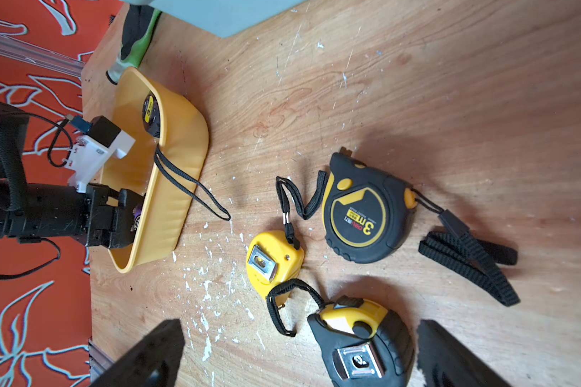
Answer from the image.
Please give the horizontal and the vertical move that line up the jaws with the black-and-yellow tape seen at (361, 359). [inches] Leave out the unit. Use signs: + is left and up.
Answer:
-1.5, -2.9
Fingertips to the darker tape seen at (150, 113), what's the distance? [inches] Leave out the unit.
Answer:
14.1
What depth would a depth sensor at the camera report for the black-and-yellow tape seen at (361, 359)? [inches] Leave out the unit.
Answer:
6.3
hmm, the storage box seen at (186, 138)... left of my hand or right?
Answer:
left
